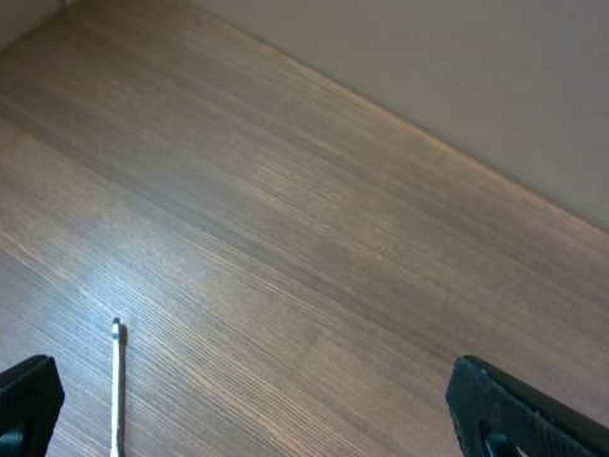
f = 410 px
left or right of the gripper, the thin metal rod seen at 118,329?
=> left
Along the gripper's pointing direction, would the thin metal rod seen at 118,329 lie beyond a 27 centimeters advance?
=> no
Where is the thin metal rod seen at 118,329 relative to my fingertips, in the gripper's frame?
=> left by 12.0 centimeters, then down by 15.8 centimeters, then forward by 20.6 centimeters
